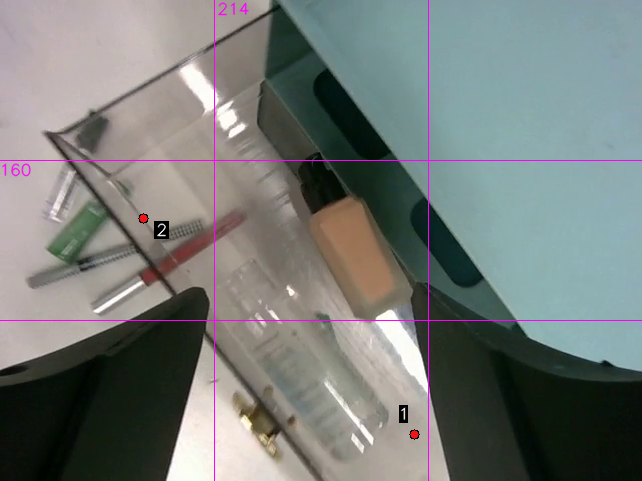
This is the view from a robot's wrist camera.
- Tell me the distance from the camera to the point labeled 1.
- 13.3 inches
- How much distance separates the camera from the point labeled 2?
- 12.3 inches
